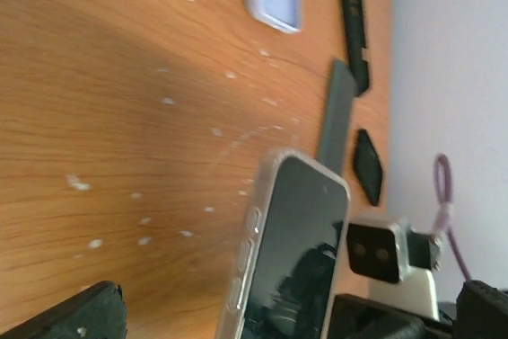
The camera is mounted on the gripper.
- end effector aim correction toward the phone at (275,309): left: 0.5 centimetres, then down: 4.5 centimetres
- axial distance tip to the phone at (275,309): 4.1 centimetres
